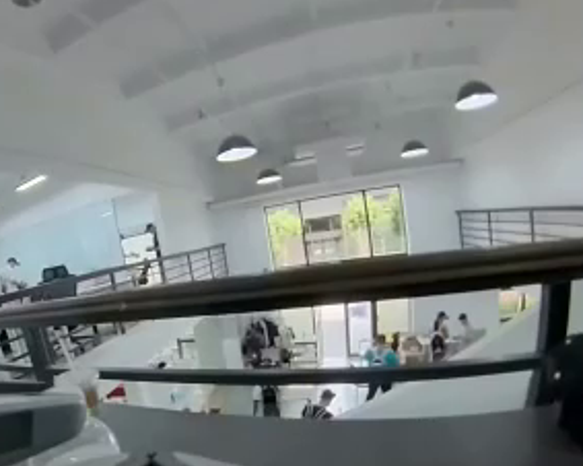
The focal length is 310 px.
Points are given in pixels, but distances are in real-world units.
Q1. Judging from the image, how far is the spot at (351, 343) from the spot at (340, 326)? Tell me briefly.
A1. Straight line: 1.4 feet.

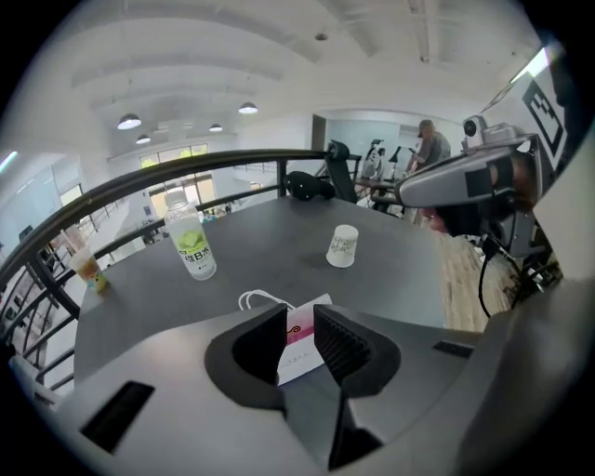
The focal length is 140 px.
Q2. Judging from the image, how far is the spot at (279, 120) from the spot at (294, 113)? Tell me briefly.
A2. Straight line: 2.1 feet.

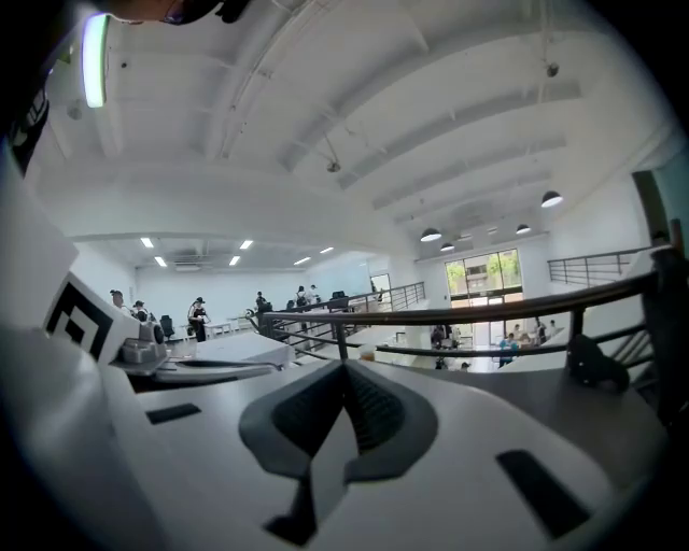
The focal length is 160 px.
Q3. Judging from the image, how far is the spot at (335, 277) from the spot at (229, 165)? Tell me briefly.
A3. Straight line: 15.6 feet.

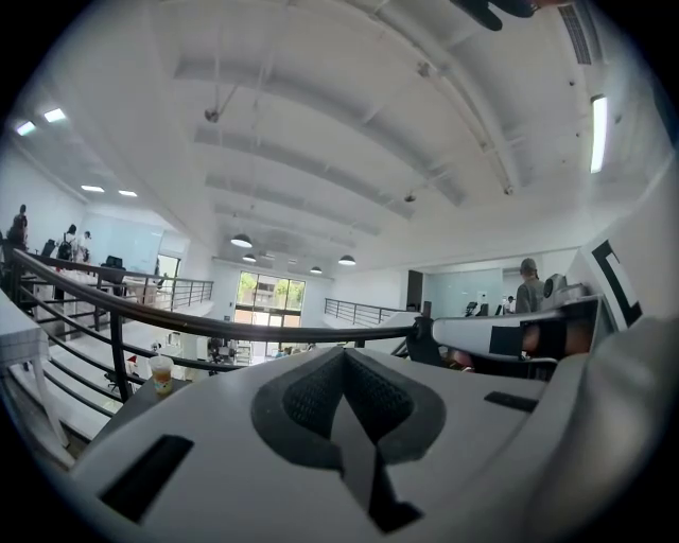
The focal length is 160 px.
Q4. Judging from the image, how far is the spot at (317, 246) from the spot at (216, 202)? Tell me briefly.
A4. Straight line: 13.6 feet.

